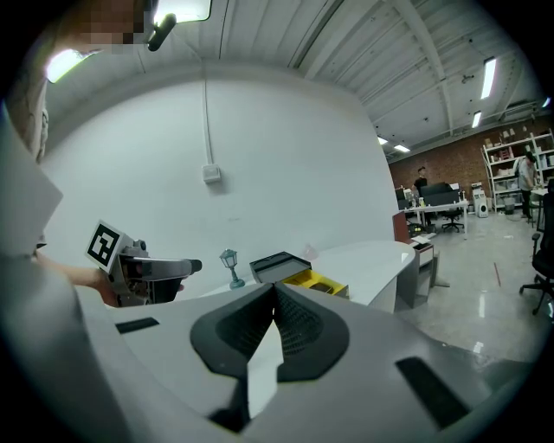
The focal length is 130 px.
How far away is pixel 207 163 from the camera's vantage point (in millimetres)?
643

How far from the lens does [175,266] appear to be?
157 millimetres

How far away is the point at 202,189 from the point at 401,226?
2178mm

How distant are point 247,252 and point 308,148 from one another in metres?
0.839

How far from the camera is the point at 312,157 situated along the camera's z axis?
898 millimetres

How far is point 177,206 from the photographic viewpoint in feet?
1.903

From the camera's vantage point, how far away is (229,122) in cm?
69.9

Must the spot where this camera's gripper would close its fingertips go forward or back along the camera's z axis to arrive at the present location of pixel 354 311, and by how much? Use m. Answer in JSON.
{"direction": "back", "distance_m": 0.048}

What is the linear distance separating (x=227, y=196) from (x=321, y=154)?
771 millimetres

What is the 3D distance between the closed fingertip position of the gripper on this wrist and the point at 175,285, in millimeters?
223

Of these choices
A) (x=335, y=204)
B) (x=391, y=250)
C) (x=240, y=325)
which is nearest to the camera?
(x=240, y=325)

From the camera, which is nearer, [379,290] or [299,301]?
[299,301]

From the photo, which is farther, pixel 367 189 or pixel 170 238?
pixel 367 189

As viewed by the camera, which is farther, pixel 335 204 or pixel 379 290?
pixel 335 204

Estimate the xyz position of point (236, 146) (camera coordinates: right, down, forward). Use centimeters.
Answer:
(-25.4, -44.0, 70.8)

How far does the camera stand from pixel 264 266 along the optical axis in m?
0.572

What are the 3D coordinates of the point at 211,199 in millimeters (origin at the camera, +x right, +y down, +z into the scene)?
(-358, -108, 646)

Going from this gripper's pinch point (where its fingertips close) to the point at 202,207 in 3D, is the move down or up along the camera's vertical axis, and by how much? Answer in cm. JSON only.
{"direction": "up", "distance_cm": 11.8}

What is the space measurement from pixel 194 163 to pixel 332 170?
0.966m

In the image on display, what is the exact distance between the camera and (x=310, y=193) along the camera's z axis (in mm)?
865

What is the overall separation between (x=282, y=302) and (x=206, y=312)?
0.180 feet

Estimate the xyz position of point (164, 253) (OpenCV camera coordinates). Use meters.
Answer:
(-0.590, 0.173, 0.539)

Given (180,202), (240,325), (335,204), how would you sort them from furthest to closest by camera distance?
(335,204), (180,202), (240,325)

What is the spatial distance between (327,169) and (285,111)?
57.3cm

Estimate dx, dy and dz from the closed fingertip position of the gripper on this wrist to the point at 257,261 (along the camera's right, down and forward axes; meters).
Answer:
(-0.103, 0.164, 0.543)

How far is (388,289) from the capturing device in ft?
1.236

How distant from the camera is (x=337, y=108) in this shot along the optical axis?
1.106 m
